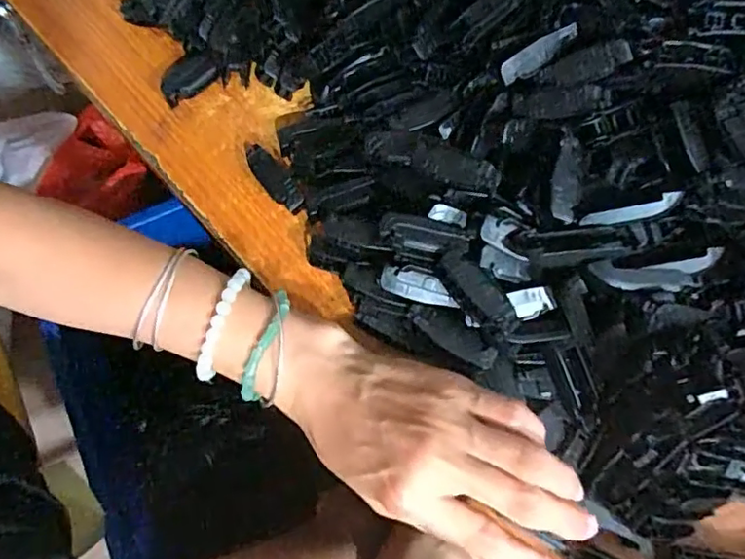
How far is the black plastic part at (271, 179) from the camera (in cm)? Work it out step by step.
Endpoints: (250, 144), (300, 211)
Real span ≈ 5.2 cm
Span in pixels = √((300 − 250)² + (211 − 144)²) = 84 px
Focal length ≈ 570 px
Depth = focal length × real span ÷ span in pixels = 570 × 5.2 ÷ 84 = 35.3 cm
